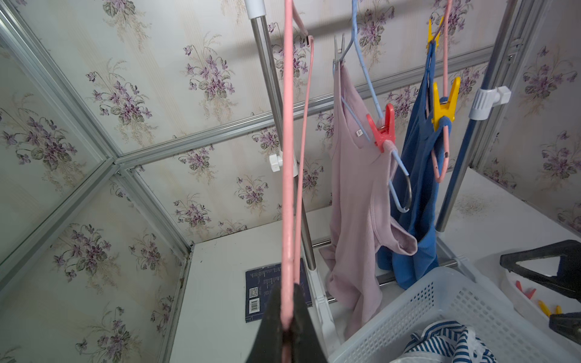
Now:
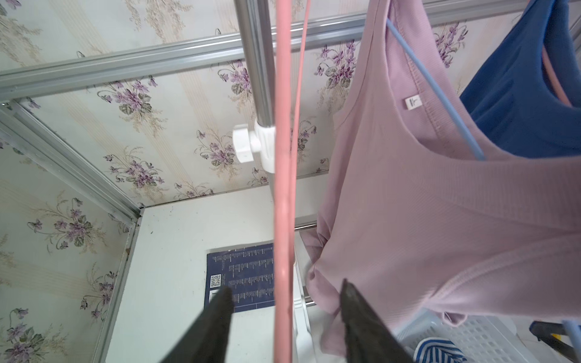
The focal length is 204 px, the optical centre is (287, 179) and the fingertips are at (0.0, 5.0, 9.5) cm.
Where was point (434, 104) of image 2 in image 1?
[367, 131]
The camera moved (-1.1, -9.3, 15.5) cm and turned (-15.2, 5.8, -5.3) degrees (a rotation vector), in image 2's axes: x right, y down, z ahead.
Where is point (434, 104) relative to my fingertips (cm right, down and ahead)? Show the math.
In image 1: (367, 131)
Lens distortion: small
With the camera's turn undone = (367, 131) rotated by (15.2, -5.8, 5.3) degrees = (357, 79)
Shift in x = 357 − 434 = -77 px
Pixels from centre = 357 − 287 = 70 px
Depth = (focal length × move right − pixels from centre × move ahead) / shift = (204 × (-1.1) − 70 × 15.5) / (-77) = (-224.4 − 1085) / (-77) = -1309.4 / (-77) = 17.0 cm
Right of the camera ≈ 12.3 cm
Down from the camera ≈ -5.8 cm
From the fingertips = (right, down, depth) − fingertips = (12.3, -5.8, 17.0) − (0.0, 5.0, 9.5) = (12.3, -10.8, 7.5) cm
Between the fingers? no
